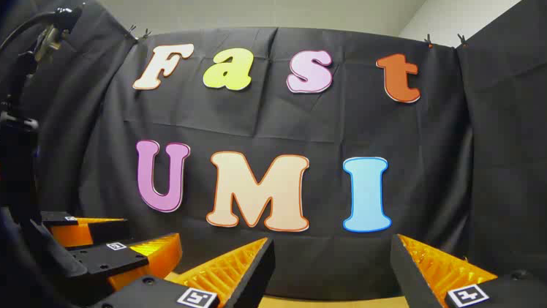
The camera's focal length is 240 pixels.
[request] How far does the camera sit from point (353, 53)? Roughly is fine.
[reply] I'd estimate 927 millimeters.
[request] How much more depth does point (206, 58) have than point (504, 208)? Roughly is fine.
[reply] 489 millimeters more distance.
[request] Checking: how far is point (232, 181) from my camera right now? Roughly is fine.
[reply] Roughly 841 millimeters.
[request] Give me the range from the camera to point (266, 33). Roughly is fine.
[reply] Estimated at 1017 millimeters.
[request] What's the camera depth reading for point (281, 103)? Roughly is fine.
[reply] Roughly 908 millimeters from the viewpoint.
